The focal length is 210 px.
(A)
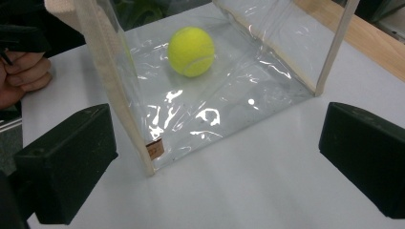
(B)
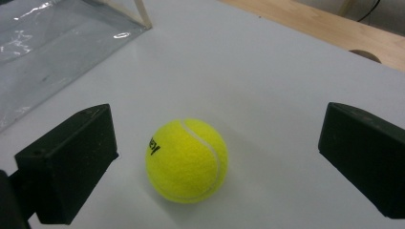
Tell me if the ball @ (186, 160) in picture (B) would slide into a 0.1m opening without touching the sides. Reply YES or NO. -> YES.
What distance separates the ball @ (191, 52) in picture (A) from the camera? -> 0.269m.
